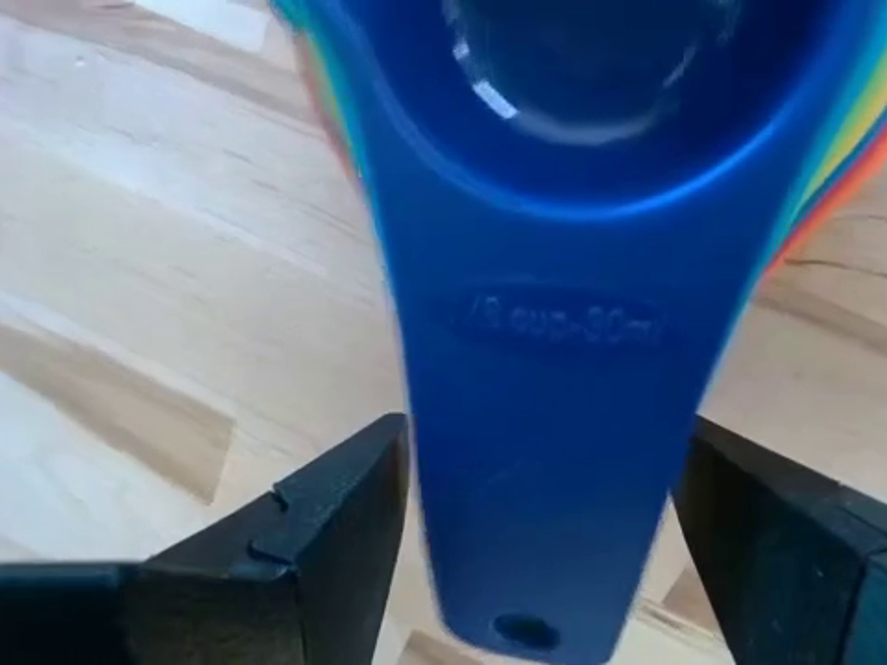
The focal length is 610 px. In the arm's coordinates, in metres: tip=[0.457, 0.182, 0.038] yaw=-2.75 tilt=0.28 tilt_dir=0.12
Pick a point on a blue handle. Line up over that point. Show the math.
Blue handle: pixel (544, 351)
Spot straight below the gripper: (549, 437)
Offset right in the picture ≈ 0.004 m
Offset up in the picture ≈ 0.025 m
Picture right, in the arm's axes = (cos(yaw), sin(yaw)) = (cos(-2.75), sin(-2.75)) = (-0.924, -0.382)
Picture up, in the arm's axes = (-sin(yaw), cos(yaw)) = (0.382, -0.924)
Move = offset right × picture right + offset up × picture up = 0.004 × (-0.924, -0.382) + 0.025 × (0.382, -0.924) = (0.006, -0.025) m
New position = tip + move = (0.457, 0.182) + (0.006, -0.025) = (0.463, 0.157) m
Length of the move = √(0.006² + (-0.025)²) = 0.026 m
Lined up before moving (within 0.02 m)? 0.026 ≥ 0.02, so no
